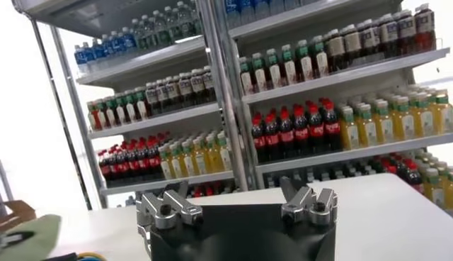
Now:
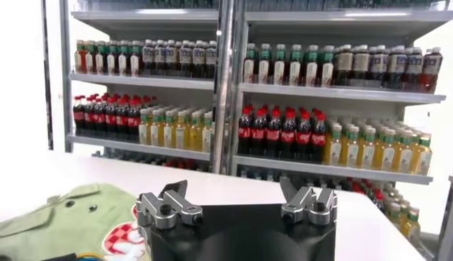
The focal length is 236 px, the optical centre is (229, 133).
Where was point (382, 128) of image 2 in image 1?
[394, 97]
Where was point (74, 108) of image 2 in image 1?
[100, 163]
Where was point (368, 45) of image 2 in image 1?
[354, 24]
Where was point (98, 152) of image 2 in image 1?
[130, 197]
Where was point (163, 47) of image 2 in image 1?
[163, 85]
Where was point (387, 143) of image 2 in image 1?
[403, 111]
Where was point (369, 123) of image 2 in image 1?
[379, 97]
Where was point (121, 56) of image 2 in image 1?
[128, 105]
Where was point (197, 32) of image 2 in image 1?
[191, 63]
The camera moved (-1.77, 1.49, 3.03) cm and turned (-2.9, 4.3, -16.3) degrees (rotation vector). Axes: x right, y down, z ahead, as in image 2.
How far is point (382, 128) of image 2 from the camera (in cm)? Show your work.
In image 1: (394, 97)
Lens distortion: small
With the camera's turn undone = (394, 97) rotated by (2.9, -4.3, 16.3) degrees = (375, 130)
Shift in x = 375 - 382 = -7 px, too small to triangulate
Depth: about 106.8 cm
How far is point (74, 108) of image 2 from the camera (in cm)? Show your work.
In image 1: (100, 163)
Lens distortion: small
With the camera's turn undone = (100, 163) rotated by (2.9, -4.3, 16.3) degrees = (75, 111)
Shift in y = 111 - 108 = 3 px, too small to triangulate
Depth: about 134.5 cm
